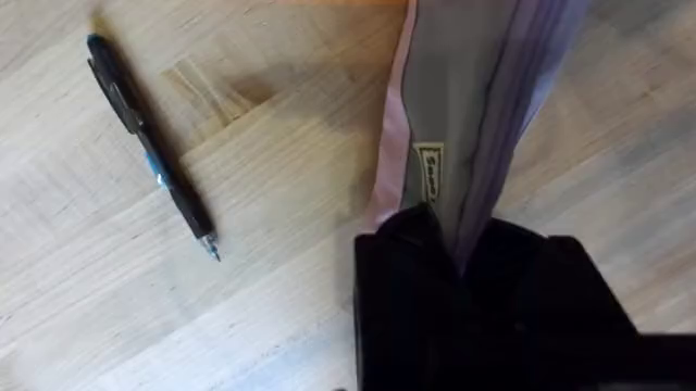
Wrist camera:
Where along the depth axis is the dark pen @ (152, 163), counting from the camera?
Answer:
Its depth is about 23.7 centimetres.
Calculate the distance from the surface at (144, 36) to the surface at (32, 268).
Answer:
Approximately 16.4 centimetres.
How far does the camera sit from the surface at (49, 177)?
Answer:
Maybe 24.3 centimetres.
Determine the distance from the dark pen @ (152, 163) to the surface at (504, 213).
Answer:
Close to 22.2 centimetres.
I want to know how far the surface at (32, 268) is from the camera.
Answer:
Somewhere near 25.3 centimetres.
